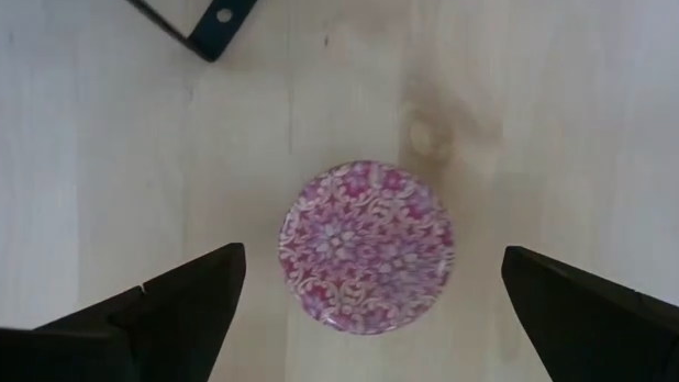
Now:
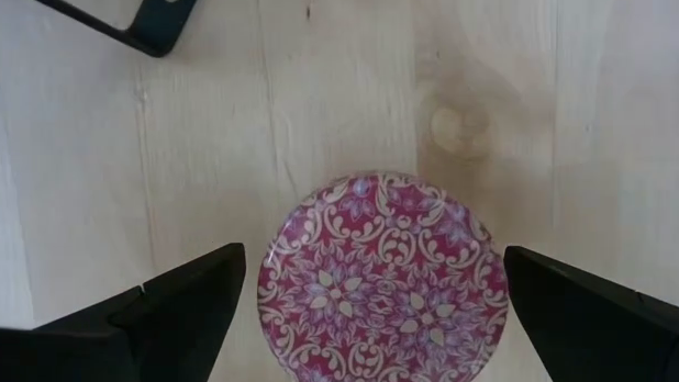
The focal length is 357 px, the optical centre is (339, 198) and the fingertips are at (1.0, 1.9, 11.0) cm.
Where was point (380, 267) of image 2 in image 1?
[368, 224]
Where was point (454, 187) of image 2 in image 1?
[423, 177]
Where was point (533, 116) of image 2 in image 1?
[485, 135]
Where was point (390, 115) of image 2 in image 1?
[381, 124]
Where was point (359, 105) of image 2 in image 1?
[357, 115]
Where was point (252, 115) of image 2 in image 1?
[275, 115]
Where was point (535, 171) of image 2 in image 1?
[483, 175]
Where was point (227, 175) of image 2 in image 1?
[254, 164]
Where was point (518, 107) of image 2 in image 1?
[475, 127]
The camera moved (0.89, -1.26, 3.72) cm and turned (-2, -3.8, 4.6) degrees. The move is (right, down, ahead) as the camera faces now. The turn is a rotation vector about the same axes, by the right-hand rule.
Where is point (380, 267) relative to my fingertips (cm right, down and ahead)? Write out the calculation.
In image 1: (368, 224)
Lens distortion: small
Without the rotation = (368, 224) rotated by (2, 3.8, -4.6) degrees = (393, 208)
Parallax in y = 208 - 267 = -59 px
Pixels from centre = 208 - 198 = 10 px
Depth = (focal length · move down - pixels from centre · move ahead) / parallax = (357 · (-1.26) - 10 · 3.72) / (-59) = (-449.82 - 37.2) / (-59) = -487.02 / (-59) = 8.3 cm
Right of the camera = (x - centre x) · depth / focal length = (380 - 339) · 8.3 / 357 = 1.0 cm
Down from the camera = (y - centre y) · depth / focal length = (267 - 198) · 8.3 / 357 = 1.6 cm
Offset = (right, down, depth) - fingertips = (1.0, 1.6, 8.3) - (1.0, 1.9, 11.0) = (0.0, -0.3, -2.7) cm
Is that point where the fingertips would close? maybe
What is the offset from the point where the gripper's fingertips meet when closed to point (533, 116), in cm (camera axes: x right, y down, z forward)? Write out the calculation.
In image 1: (485, 135)
Lens distortion: small
Without the rotation = (485, 135) rotated by (2, 3.8, -4.6) degrees = (508, 107)
Parallax in x = 508 - 533 = -25 px
Pixels from centre = 508 - 339 = 169 px
Depth = (focal length · move right - pixels from centre · move ahead) / parallax = (357 · 0.89 - 169 · 3.72) / (-25) = (317.73 - 628.68) / (-25) = -310.95 / (-25) = 12.4 cm
Right of the camera = (x - centre x) · depth / focal length = (533 - 339) · 12.4 / 357 = 6.7 cm
Down from the camera = (y - centre y) · depth / focal length = (116 - 198) · 12.4 / 357 = -2.8 cm
Offset = (right, down, depth) - fingertips = (6.7, -2.8, 12.4) - (1.0, 1.9, 11.0) = (5.7, -4.7, 1.4) cm
Is that point where the fingertips would close? no
